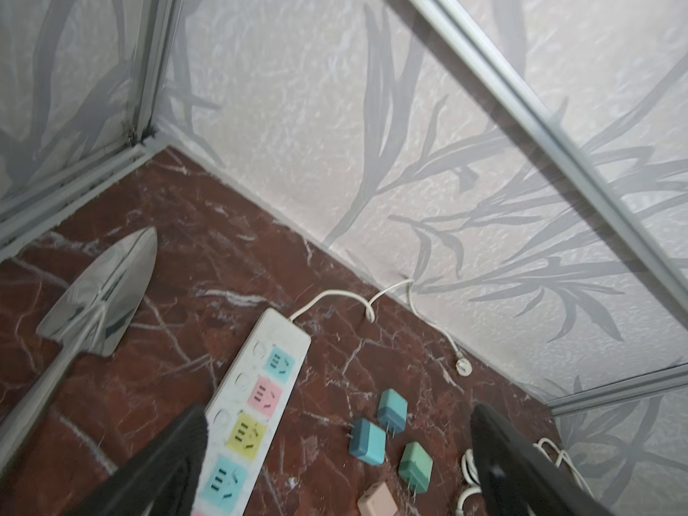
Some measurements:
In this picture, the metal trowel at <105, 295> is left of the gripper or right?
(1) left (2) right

(1) left

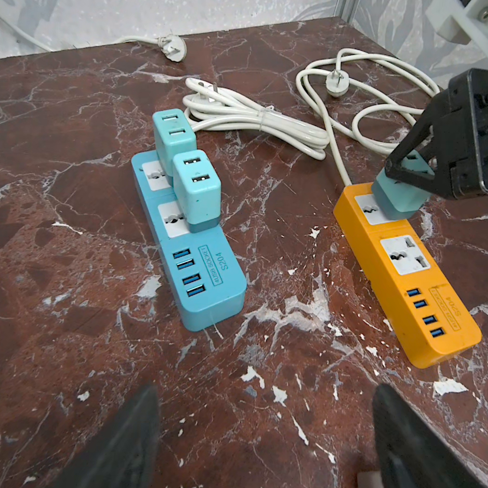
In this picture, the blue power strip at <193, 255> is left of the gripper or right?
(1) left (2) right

(1) left

